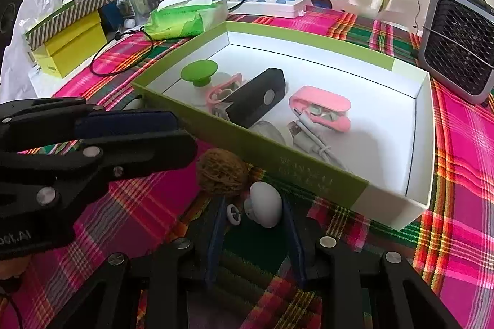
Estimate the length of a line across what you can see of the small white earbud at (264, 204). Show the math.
Real span ~ 2.1 cm
Opposite edges: (256, 223), (273, 186)
Apparent span = sqrt((273 - 256)**2 + (223 - 186)**2) = 41 px
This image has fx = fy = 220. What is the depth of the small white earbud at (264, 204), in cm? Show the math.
Depth = focal length * real span / apparent span = 220 * 2.1 / 41 = 11.3 cm
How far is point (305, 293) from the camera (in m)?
0.095
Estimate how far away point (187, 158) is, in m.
0.101
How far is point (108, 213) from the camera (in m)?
0.134
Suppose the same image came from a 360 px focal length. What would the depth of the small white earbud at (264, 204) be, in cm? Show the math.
Depth = focal length * real span / apparent span = 360 * 2.1 / 41 = 18.4 cm
